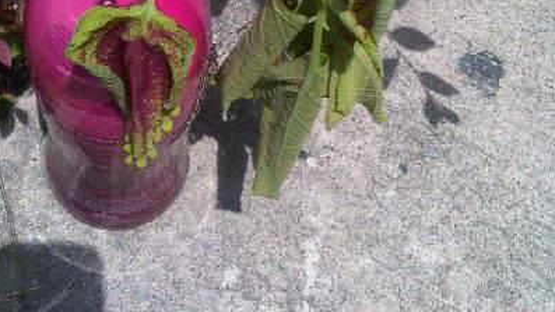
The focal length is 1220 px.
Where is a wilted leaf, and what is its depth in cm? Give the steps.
Position in the image: (136, 69)
Opposite edges: (112, 7), (155, 154)
Apparent size = sqrt((155 - 112)^2 + (154 - 7)^2) = 153 px
Physical size ≈ 5.8 cm
Depth = focal length * physical size / apparent size = 1220 * 5.8 / 153 = 46.2 cm
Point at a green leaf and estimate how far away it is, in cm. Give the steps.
Position in the image: (287, 125)
Opposite edges: (260, 195), (323, 56)
Apparent size = sqrt((323 - 260)^2 + (195 - 56)^2) = 153 px
Physical size ≈ 6.4 cm
Depth = focal length * physical size / apparent size = 1220 * 6.4 / 153 = 51.0 cm
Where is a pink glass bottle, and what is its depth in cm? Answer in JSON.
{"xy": [81, 93], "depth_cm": 51.5}
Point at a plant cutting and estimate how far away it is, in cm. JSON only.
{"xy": [277, 41], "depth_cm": 48.5}
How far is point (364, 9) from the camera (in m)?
0.460
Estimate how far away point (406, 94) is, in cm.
67.8
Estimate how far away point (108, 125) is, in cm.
52.8
